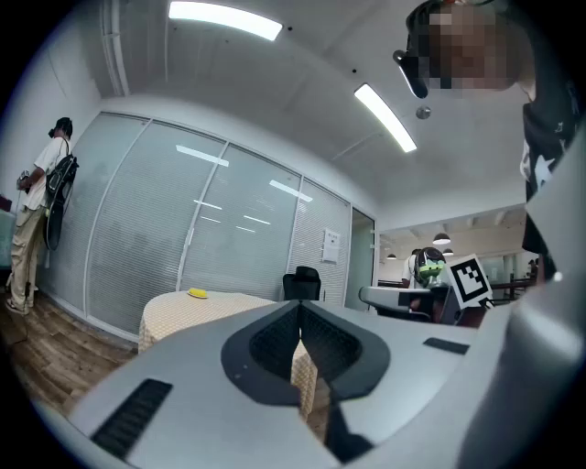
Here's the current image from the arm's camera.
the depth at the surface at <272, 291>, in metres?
1.46 m
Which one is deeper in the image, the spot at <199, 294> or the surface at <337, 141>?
The surface at <337, 141>
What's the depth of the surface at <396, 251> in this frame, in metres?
3.14 m
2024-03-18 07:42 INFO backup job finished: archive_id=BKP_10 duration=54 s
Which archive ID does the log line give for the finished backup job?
The archive ID in the log line is BKP_10.
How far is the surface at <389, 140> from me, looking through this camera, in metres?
2.04 m
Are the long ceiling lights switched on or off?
Switched on
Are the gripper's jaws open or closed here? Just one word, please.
Closed
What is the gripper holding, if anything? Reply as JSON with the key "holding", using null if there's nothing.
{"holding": null}
